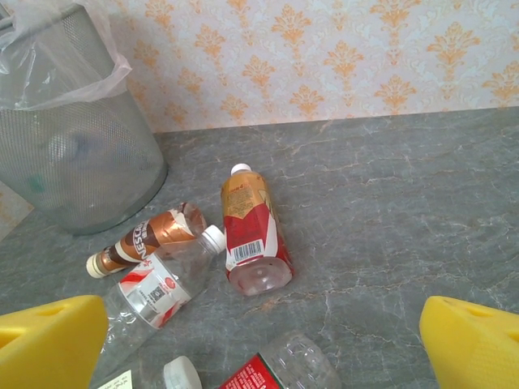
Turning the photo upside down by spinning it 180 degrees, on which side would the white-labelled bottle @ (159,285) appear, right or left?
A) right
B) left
A
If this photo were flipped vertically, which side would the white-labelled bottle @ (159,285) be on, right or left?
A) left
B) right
A
